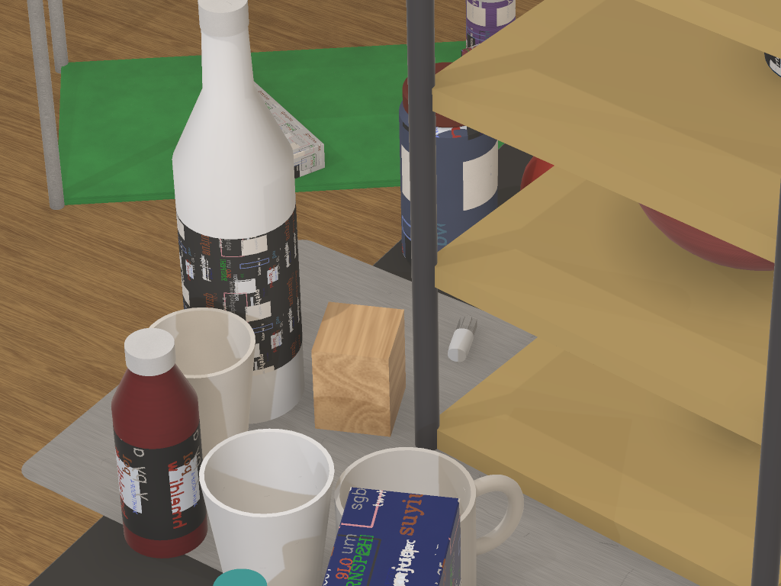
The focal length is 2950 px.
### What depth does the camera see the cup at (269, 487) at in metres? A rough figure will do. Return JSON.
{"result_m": 1.8}

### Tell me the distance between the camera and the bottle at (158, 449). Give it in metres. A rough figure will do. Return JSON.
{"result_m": 1.8}

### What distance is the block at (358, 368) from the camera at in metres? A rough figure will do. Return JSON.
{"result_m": 1.9}

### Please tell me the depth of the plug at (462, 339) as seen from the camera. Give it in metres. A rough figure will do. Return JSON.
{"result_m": 2.0}

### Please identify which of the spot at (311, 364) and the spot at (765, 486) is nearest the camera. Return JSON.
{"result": "spot at (765, 486)"}

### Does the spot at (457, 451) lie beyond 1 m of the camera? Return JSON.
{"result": true}

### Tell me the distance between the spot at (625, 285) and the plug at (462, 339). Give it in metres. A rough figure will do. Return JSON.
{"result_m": 0.2}

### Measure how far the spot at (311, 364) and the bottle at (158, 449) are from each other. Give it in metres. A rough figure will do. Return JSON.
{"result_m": 0.2}

